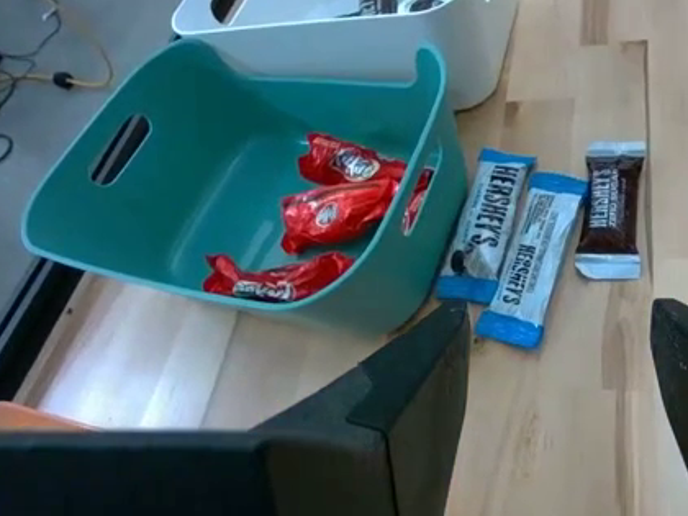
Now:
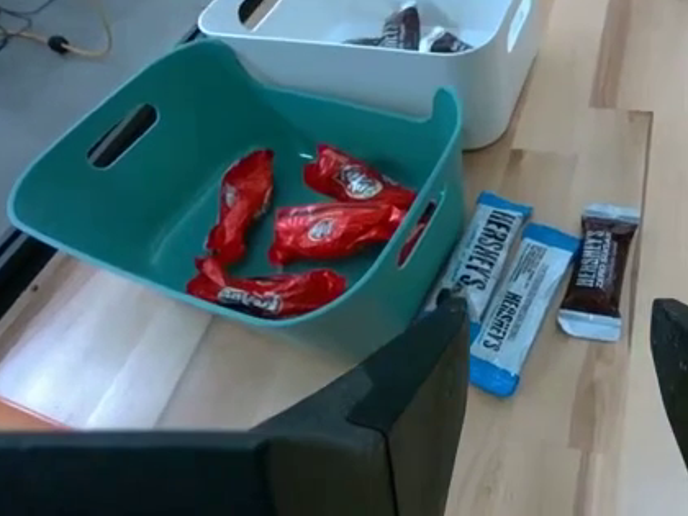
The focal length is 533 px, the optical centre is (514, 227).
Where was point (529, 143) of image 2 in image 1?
[523, 93]
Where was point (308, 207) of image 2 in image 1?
[310, 193]
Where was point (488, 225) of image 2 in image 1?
[493, 181]
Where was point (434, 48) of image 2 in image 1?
[412, 10]
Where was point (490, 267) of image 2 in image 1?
[500, 223]
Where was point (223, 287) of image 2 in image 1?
[237, 281]
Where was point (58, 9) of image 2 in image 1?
[55, 45]
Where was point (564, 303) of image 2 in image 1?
[579, 248]
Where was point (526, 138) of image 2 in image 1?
[519, 89]
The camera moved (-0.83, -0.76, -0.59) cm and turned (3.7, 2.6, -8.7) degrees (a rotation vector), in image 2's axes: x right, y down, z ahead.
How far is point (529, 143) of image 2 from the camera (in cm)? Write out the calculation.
Same point in image 1: (523, 93)
Lens distortion: small
Corrected for the turn = (523, 93) rotated by (-3.7, -2.6, 8.7) degrees = (516, 130)
Shift in x = 516 − 529 = -13 px
Pixels from centre = 516 − 514 = 2 px
Depth = (focal length × move right − pixels from centre × move ahead) / shift = (533 × (-0.83) − 2 × (-0.59)) / (-13) = (-442.39 − (-1.18)) / (-13) = -441.21 / (-13) = 33.9 cm
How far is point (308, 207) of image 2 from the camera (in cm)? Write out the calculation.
Same point in image 1: (310, 193)
Lens distortion: small
Corrected for the turn = (310, 193) rotated by (-3.7, -2.6, 8.7) degrees = (288, 194)
Shift in x = 288 − 308 = -20 px
Pixels from centre = 288 − 514 = -226 px
Depth = (focal length × move right − pixels from centre × move ahead) / shift = (533 × (-0.83) − (-226) × (-0.59)) / (-20) = (-442.39 − 133.34) / (-20) = -575.73 / (-20) = 28.8 cm
